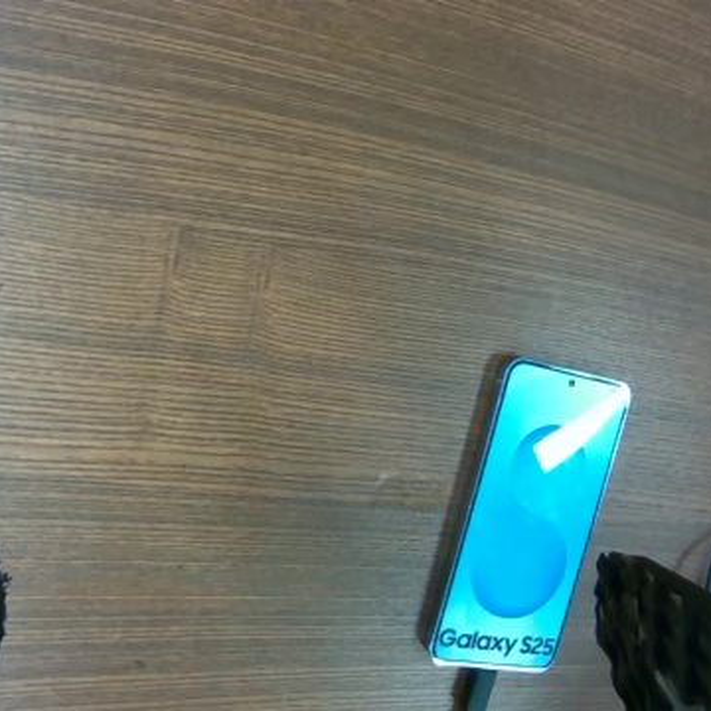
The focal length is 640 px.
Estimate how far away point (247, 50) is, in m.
0.245
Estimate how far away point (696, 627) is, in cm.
7.5
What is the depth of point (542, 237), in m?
0.291
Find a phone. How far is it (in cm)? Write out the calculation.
Position in the image: (559, 413)
Endpoints: (489, 667), (571, 370)
Size in pixels = sqrt((571 - 489)**2 + (667 - 370)**2) = 308 px
Actual size ~ 14.6 cm
Depth = focal length * actual size / size in pixels = 640 * 14.6 / 308 = 30.3 cm
